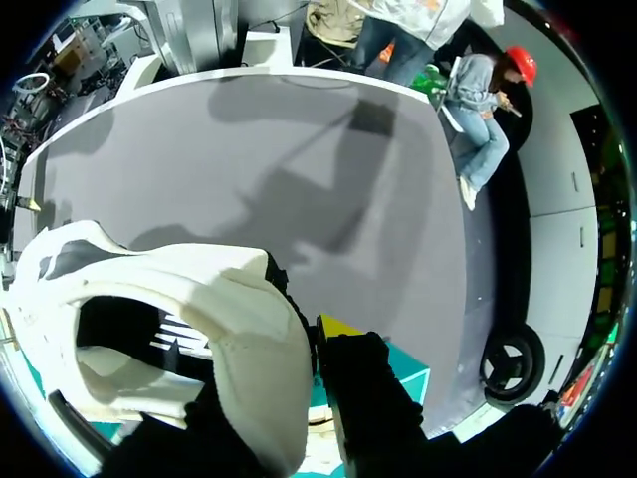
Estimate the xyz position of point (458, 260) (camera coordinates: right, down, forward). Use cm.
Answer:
(38.4, 5.7, 45.4)

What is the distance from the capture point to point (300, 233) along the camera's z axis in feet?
1.203

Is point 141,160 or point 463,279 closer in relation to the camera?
point 141,160

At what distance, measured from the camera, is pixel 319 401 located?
225 millimetres

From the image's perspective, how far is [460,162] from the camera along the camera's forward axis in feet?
3.996

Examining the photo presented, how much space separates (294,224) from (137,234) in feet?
1.001

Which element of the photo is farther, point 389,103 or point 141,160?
point 389,103

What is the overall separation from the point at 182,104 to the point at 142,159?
150 mm

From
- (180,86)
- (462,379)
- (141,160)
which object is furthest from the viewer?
(462,379)

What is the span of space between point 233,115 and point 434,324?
0.656 meters

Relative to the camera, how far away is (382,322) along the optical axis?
0.393 metres

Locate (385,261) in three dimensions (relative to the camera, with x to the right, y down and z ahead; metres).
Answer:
(0.147, 0.045, 0.401)

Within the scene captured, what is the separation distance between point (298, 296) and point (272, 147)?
0.276 m

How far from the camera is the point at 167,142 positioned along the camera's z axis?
0.319 m

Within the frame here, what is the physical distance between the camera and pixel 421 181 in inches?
17.23

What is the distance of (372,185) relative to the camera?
0.406 m

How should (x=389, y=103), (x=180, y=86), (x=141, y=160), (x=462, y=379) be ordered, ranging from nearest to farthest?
(x=141, y=160) → (x=180, y=86) → (x=389, y=103) → (x=462, y=379)

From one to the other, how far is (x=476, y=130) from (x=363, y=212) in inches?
50.50

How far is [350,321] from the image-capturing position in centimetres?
37.8

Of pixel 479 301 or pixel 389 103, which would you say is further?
pixel 479 301

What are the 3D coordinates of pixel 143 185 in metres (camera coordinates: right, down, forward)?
(-0.327, -0.103, 0.304)

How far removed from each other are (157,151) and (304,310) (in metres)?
0.425

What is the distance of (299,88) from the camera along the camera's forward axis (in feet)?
1.277
